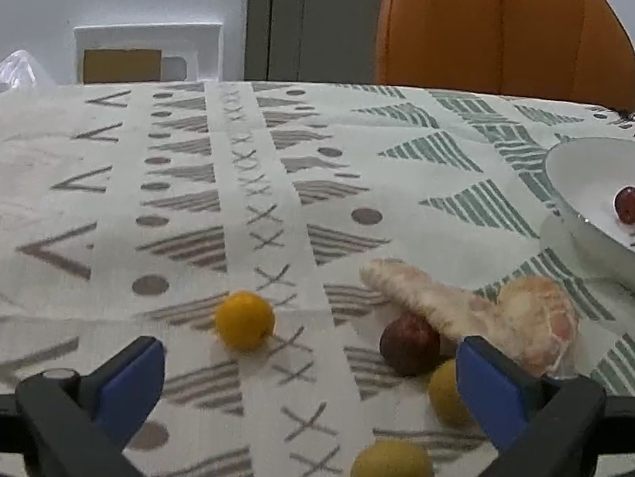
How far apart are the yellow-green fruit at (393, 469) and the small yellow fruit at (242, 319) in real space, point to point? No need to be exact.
10 cm
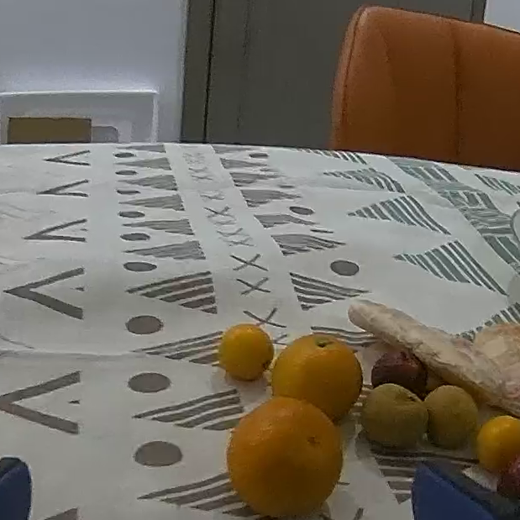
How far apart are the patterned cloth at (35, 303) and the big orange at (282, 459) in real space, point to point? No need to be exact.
17 cm
